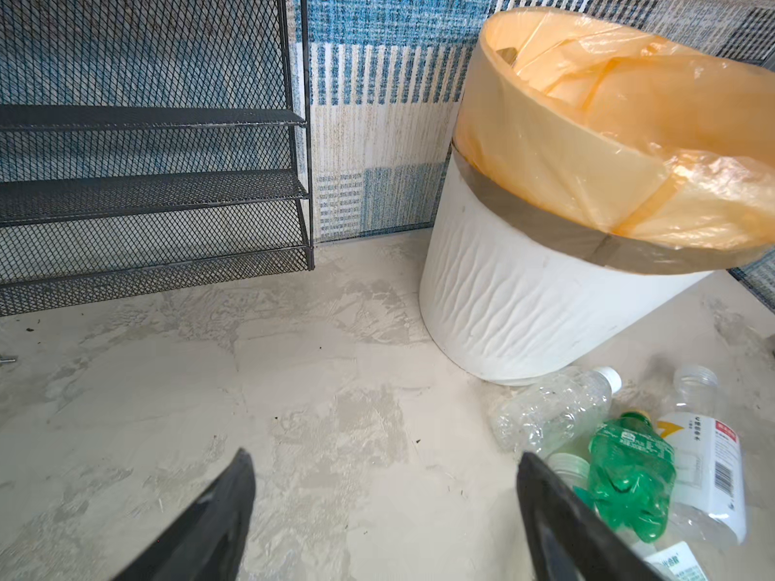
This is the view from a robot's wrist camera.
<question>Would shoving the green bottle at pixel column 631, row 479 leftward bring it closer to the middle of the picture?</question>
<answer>Yes</answer>
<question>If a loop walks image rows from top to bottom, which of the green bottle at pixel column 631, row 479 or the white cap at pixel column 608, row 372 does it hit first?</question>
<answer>The white cap</answer>
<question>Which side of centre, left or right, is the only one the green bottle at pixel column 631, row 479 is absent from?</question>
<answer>Left</answer>
